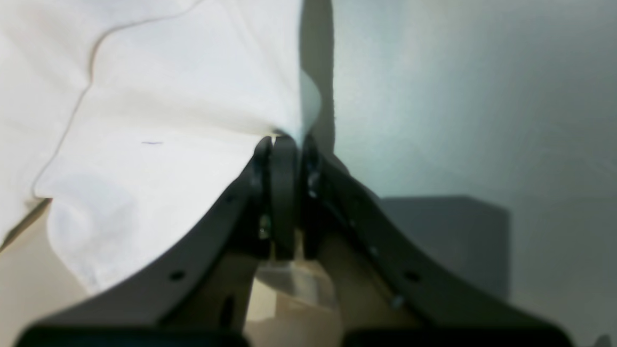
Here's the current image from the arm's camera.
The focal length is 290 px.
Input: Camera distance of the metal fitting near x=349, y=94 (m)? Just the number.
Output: Not in view.
Input: Find the t-shirt. Give the pixel, then the depth in m.
Output: x=184, y=87, 0.126 m
